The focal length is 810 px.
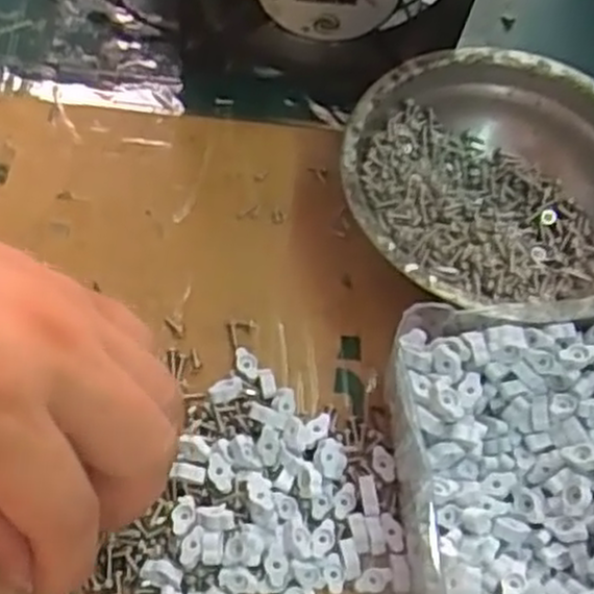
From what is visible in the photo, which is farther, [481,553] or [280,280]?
[280,280]

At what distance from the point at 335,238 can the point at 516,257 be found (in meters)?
0.073

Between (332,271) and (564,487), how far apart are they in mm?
122

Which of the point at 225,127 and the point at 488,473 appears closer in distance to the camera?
the point at 488,473

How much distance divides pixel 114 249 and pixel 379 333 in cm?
11.2

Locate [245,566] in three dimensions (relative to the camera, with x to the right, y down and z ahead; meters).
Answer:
(-0.017, 0.089, 0.263)

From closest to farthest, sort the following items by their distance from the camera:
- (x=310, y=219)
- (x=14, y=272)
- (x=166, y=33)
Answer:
(x=14, y=272)
(x=310, y=219)
(x=166, y=33)

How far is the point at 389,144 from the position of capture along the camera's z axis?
13.12 inches

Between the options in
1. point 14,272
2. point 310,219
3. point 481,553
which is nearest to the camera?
point 14,272

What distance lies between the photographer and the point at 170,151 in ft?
1.163

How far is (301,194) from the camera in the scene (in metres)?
0.352

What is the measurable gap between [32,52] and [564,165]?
0.802 feet

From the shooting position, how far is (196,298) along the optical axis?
321mm

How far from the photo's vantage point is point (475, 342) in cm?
28.1

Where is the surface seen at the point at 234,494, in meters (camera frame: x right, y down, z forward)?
(-0.021, 0.068, 0.274)

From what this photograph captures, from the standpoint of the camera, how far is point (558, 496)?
10.73 inches

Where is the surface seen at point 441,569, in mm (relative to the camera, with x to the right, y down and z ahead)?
(44, 83, 246)

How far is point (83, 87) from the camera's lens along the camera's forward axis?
36.9 centimetres

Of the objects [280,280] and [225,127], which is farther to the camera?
[225,127]

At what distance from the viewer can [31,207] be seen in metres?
0.336

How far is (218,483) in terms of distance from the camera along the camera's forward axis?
0.892 ft

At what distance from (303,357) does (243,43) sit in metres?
0.153

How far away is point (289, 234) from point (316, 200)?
2.1 centimetres
